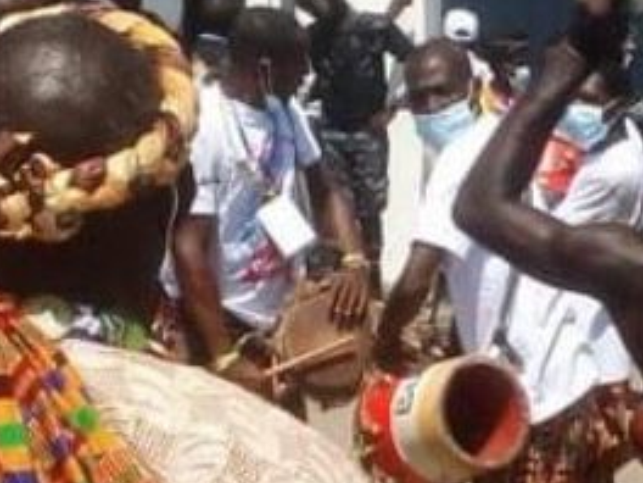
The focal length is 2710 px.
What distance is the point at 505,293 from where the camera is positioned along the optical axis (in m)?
6.46

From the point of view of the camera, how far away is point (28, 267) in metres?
2.45

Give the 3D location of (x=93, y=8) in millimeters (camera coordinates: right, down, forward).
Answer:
(-225, -231, 2719)

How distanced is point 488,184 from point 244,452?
2.53 m

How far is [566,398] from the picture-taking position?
6.26 meters

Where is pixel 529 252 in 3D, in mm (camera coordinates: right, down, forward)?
(363, 19, 4709)

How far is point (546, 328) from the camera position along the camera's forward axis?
6.30m

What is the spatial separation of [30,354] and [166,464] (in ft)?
0.48

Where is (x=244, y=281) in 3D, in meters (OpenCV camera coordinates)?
(-0.21, 0.11, 7.47)

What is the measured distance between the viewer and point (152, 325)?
99.7 inches

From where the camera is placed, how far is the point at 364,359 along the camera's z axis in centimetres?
563

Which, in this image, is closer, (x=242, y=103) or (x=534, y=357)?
(x=534, y=357)

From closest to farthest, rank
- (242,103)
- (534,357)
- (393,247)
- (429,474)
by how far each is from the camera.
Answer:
(429,474) < (534,357) < (242,103) < (393,247)

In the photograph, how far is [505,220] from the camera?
479 cm

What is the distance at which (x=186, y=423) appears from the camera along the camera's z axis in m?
2.34

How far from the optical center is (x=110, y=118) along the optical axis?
2433 millimetres

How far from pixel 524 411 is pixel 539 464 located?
9.22 ft

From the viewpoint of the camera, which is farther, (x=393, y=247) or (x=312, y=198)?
(x=393, y=247)

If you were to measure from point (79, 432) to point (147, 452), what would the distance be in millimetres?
66

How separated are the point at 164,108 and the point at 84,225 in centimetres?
15

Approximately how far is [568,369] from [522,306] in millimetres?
209

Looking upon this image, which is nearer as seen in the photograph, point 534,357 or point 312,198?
point 534,357

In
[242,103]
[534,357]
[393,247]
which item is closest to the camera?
[534,357]
